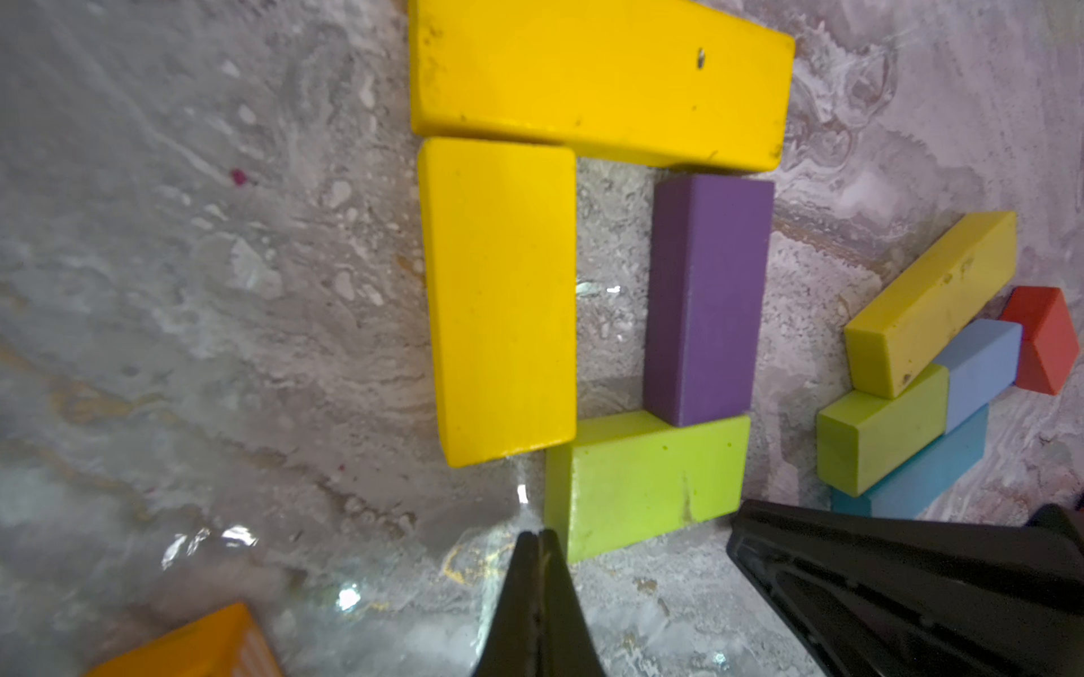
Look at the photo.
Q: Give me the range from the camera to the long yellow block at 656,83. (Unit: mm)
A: 81 millimeters
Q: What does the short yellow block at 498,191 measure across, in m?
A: 0.030 meters
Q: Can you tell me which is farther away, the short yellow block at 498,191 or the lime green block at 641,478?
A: the lime green block
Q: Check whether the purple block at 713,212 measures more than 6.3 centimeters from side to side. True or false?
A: false
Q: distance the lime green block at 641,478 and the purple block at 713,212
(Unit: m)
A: 0.065 meters
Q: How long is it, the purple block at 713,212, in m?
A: 0.060 meters
